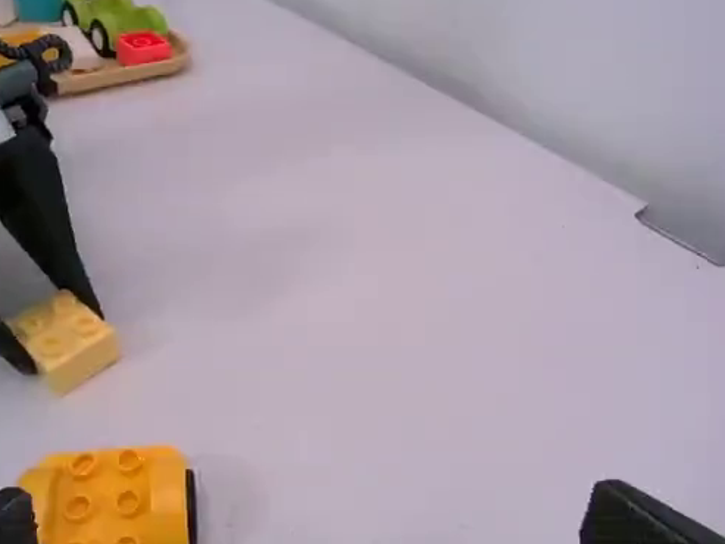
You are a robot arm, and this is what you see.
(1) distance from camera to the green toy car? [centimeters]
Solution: Around 47.5 centimetres.
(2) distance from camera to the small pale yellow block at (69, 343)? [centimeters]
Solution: Around 24.5 centimetres.
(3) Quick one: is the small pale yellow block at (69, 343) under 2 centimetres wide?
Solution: No.
